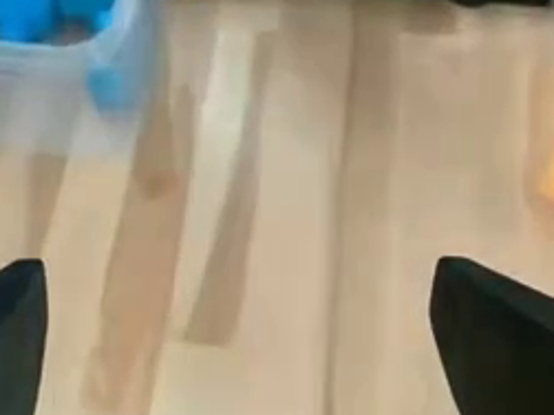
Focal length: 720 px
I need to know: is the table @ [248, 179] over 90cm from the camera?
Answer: no
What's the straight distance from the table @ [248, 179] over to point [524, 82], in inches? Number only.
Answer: 8.2
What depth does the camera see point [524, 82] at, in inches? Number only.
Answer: 20.7
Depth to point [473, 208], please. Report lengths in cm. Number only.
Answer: 48.2
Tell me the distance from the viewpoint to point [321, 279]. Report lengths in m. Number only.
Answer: 0.456
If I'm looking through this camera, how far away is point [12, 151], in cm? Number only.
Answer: 48.3
